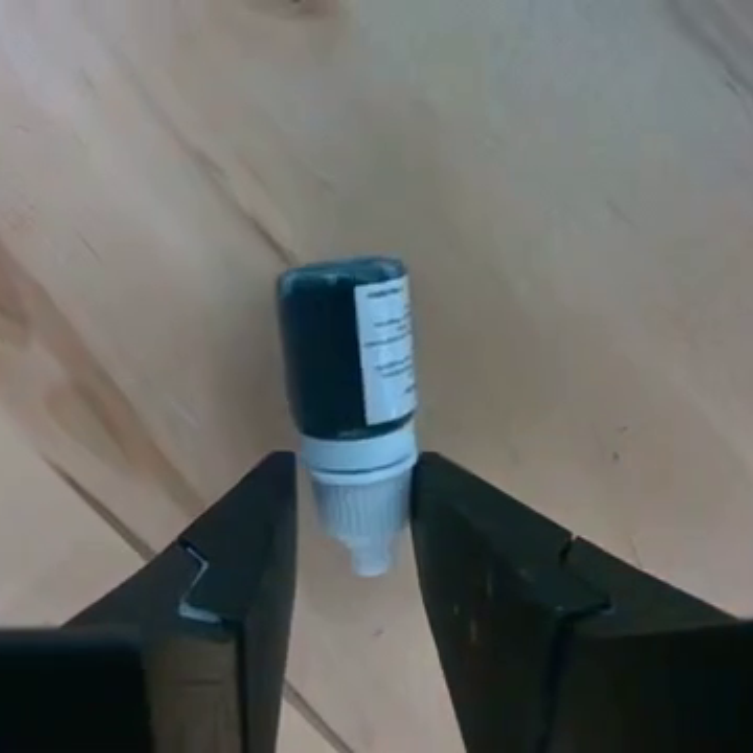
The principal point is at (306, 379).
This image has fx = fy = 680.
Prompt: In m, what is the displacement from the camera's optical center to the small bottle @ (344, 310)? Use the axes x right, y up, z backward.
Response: 0.006, 0.009, -0.092

